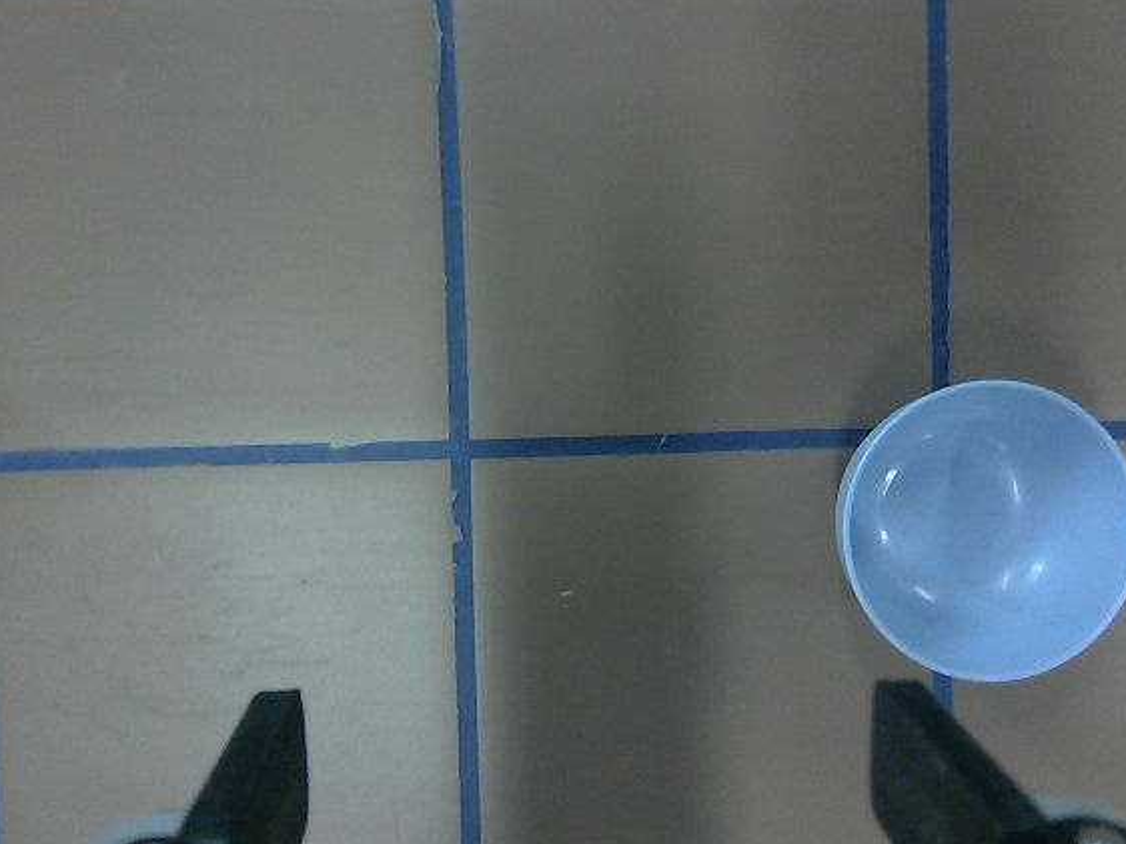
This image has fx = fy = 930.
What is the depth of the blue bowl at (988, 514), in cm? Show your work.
Real size ≈ 13.5 cm
Opposite edges: (926, 398), (1060, 665)
Size in the image = √((1060 − 926)² + (665 − 398)²) = 299 px
Distance = focal length × real size / size in the image = 930 × 13.5 / 299 = 42.0 cm
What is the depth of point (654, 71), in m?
0.456
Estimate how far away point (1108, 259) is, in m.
0.467
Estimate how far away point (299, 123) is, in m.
0.452
